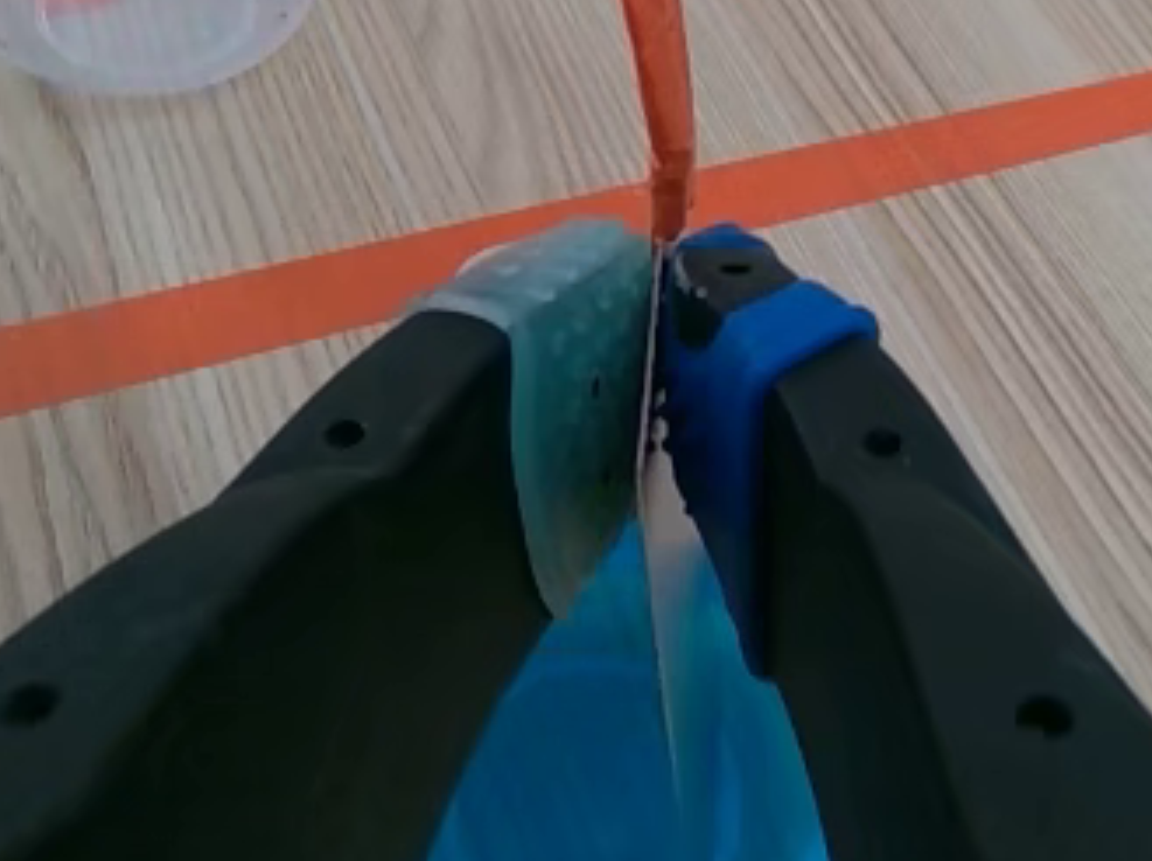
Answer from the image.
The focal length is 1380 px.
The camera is 24.6 cm above the table.
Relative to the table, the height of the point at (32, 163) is 0.0 cm.
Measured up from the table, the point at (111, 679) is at 17.7 cm.
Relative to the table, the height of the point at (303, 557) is 17.0 cm.
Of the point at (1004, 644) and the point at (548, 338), the point at (1004, 644) is higher.
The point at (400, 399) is 16.2 cm above the table.
